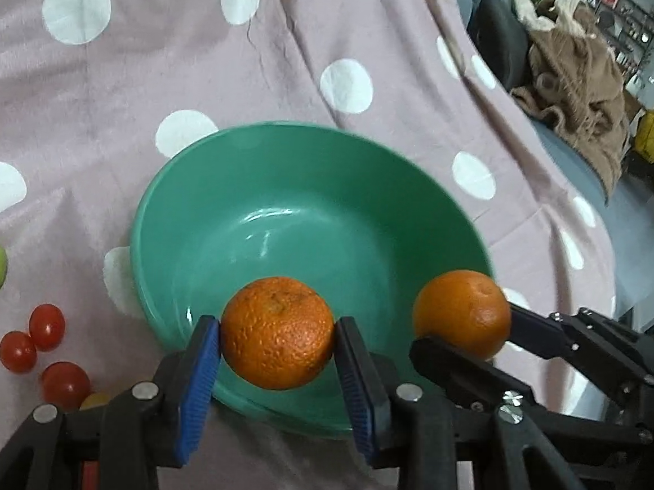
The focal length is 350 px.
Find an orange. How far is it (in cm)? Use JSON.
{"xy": [277, 332], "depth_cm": 10.5}
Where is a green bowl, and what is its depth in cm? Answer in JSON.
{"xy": [224, 164], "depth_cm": 23.2}
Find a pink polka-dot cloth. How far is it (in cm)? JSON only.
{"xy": [55, 97], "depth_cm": 24.4}
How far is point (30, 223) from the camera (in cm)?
21.5
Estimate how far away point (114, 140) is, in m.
0.30
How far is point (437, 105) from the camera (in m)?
0.39
